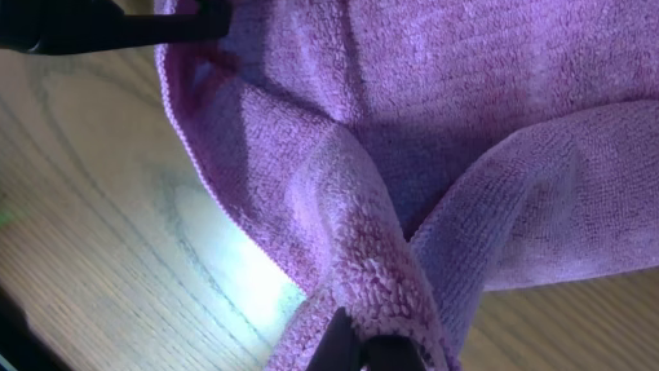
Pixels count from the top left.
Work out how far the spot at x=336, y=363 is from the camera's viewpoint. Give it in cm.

roughly 7.0 cm

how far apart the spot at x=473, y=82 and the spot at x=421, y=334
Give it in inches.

roughly 4.9 in

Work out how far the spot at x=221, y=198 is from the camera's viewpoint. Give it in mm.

roughly 212 mm

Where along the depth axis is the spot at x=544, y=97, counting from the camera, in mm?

roughly 166 mm

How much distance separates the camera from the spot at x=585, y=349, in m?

roughly 0.185 m

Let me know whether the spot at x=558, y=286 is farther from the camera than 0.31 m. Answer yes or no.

no

